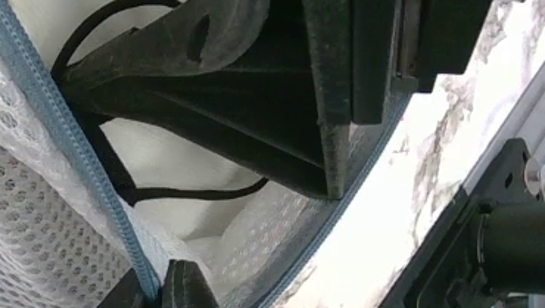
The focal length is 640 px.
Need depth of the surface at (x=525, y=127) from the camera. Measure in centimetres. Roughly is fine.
Around 55cm.
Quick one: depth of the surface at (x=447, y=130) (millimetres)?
That's 457mm.
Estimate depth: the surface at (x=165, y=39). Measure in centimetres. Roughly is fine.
I'd estimate 13cm.
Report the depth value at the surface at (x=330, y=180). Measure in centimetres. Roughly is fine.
Around 15cm.
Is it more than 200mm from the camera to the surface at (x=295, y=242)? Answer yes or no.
No.
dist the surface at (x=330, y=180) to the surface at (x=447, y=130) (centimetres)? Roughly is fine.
I get 32cm.
